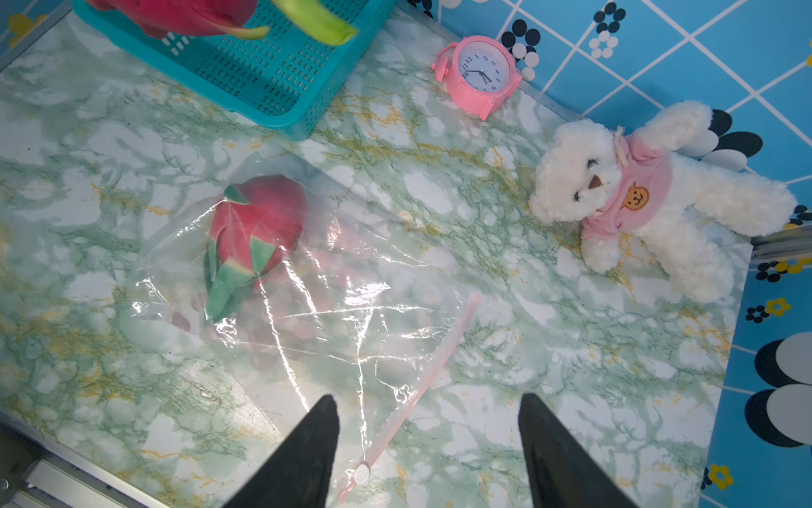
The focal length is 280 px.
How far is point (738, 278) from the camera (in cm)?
52.1
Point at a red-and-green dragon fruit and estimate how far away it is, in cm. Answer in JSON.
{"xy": [258, 223], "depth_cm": 31.7}
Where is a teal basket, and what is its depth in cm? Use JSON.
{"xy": [277, 78], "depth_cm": 42.4}
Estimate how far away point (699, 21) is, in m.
0.34
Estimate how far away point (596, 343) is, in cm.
43.9
